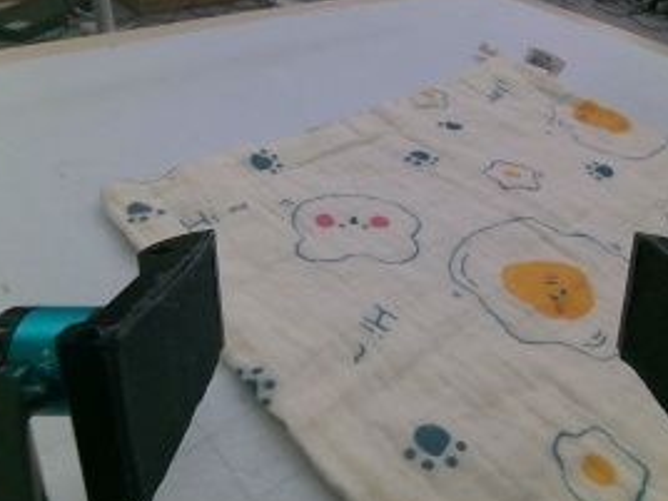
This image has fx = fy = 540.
[request] Which one is less deep in the scene, pixel (454, 412) or pixel (225, 213)?
[reply] pixel (454, 412)
[request] Compared with pixel (185, 482), is pixel (482, 407) closer to the camera? Write 1 for yes and 0 for no.
[reply] 0
[request] For pixel (83, 429) and pixel (464, 93), whose distance to the camera is larger?
[reply] pixel (464, 93)
[request] Please give distance of pixel (225, 213) from pixel (143, 220). [centimeters]
[reply] 3.4
[request] How much distance separates the camera from pixel (143, 220)? [centimeters]
[reply] 23.2
[request] Can you estimate how far pixel (464, 93) is from pixel (454, 412)? [centimeters]
[reply] 24.8
